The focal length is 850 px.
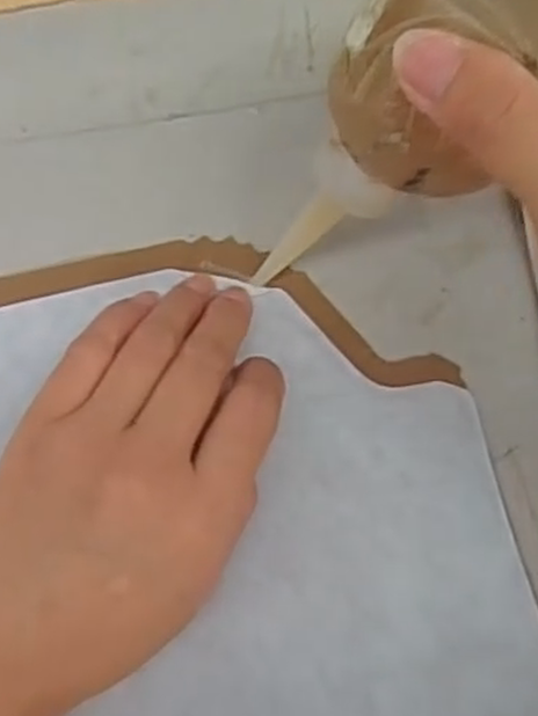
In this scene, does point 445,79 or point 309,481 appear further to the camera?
point 309,481

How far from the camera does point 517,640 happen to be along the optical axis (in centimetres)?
29.4

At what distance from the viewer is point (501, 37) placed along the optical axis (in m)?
0.205

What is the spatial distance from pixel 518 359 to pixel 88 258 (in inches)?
6.22

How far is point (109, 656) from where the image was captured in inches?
9.67

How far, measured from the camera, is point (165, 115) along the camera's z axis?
319mm

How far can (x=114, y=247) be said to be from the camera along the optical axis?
30.9 centimetres

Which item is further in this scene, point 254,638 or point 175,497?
point 254,638

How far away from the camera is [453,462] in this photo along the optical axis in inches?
12.05

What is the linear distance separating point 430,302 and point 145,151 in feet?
0.390

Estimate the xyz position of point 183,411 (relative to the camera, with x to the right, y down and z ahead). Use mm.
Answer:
(-26, 17, 255)

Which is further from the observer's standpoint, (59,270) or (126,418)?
(59,270)

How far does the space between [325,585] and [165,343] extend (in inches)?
3.97

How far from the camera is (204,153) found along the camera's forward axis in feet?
1.047

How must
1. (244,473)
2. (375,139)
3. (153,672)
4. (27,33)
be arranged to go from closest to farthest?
1. (375,139)
2. (244,473)
3. (153,672)
4. (27,33)

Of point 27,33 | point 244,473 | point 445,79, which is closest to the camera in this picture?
point 445,79

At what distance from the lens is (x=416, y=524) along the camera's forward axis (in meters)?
0.301

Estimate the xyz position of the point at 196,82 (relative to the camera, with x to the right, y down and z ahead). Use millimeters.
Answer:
(-28, -104, 322)

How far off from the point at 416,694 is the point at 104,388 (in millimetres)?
148

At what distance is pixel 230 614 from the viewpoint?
289 millimetres

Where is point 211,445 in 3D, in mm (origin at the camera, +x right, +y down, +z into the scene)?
(-18, 26, 254)

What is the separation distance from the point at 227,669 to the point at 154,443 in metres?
0.092

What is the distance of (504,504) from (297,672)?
0.092 m
